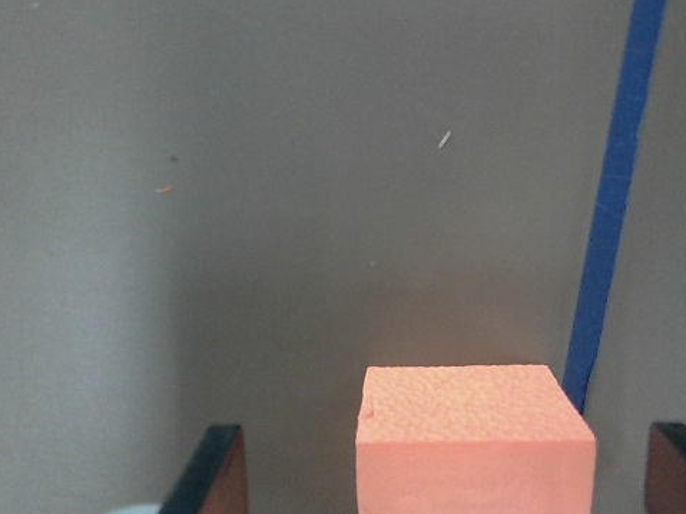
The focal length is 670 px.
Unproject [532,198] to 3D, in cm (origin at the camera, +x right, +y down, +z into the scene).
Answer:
(5.9, -1.8, 20.6)

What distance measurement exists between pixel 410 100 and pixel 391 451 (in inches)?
4.16

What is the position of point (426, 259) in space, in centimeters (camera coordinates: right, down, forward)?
(2.6, 0.1, 21.1)

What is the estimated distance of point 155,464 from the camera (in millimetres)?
227

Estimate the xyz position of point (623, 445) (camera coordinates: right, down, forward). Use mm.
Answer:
(93, 63, 215)

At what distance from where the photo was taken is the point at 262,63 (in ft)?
0.679

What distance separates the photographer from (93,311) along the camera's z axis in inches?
8.73

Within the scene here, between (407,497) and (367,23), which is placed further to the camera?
(367,23)

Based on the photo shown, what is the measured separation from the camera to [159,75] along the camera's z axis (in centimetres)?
21.0

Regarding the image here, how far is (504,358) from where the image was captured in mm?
214

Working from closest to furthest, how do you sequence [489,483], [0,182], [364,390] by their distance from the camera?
[489,483], [364,390], [0,182]

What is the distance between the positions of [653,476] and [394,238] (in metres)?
0.105

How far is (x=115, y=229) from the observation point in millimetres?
218

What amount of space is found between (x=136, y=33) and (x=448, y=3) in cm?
9.4

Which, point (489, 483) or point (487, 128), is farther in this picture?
point (487, 128)

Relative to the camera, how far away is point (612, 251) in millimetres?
207

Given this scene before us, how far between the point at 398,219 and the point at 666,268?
0.087 m

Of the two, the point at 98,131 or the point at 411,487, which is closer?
the point at 411,487

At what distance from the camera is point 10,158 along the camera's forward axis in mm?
217

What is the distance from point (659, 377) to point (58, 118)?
0.680 feet

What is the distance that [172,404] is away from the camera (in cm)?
22.4

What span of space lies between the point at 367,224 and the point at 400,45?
2.16 inches

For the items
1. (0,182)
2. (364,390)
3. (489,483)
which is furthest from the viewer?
(0,182)
